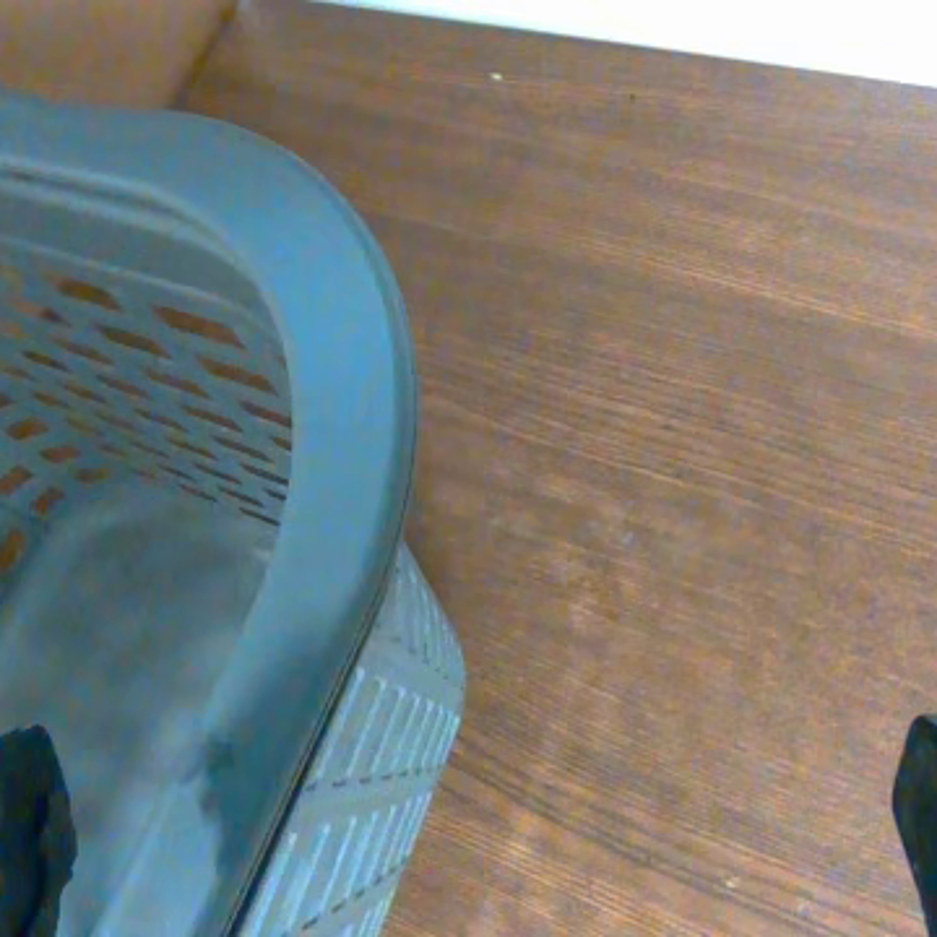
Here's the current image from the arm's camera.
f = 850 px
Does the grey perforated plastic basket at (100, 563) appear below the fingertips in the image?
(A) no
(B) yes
(A)
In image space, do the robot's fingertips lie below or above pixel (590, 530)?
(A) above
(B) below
(B)
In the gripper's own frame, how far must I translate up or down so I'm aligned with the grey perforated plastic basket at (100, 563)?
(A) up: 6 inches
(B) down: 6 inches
(B)
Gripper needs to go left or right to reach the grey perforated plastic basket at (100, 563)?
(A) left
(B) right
(A)
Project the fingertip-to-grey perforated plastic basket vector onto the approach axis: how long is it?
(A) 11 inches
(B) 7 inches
(A)
